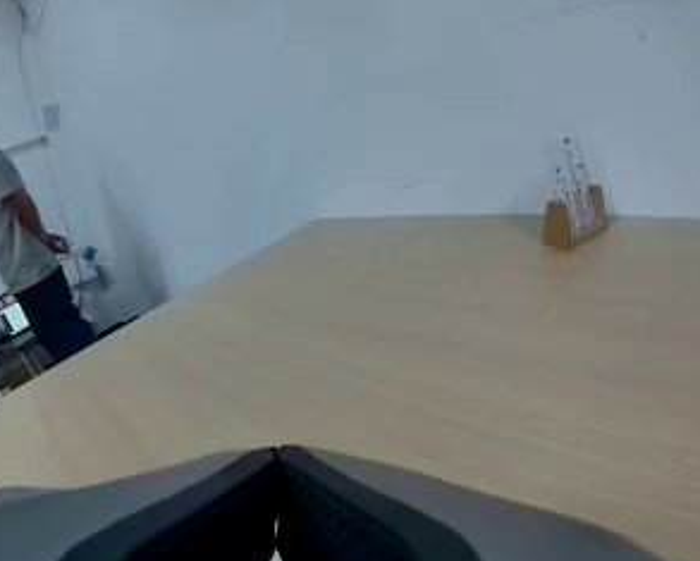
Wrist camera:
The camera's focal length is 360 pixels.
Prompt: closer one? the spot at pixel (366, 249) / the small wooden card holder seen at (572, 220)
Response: The small wooden card holder seen at (572, 220), I think.

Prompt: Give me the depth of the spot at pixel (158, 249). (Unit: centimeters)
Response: Roughly 141 centimeters.

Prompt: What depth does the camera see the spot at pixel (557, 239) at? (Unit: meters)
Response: 0.44 meters from the camera.

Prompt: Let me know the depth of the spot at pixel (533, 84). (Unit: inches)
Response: I'd say 18 inches.

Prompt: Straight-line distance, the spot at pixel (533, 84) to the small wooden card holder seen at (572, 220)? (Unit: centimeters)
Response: Around 21 centimeters, point to point.

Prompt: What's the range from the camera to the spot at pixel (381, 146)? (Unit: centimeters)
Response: It's roughly 66 centimeters from the lens.

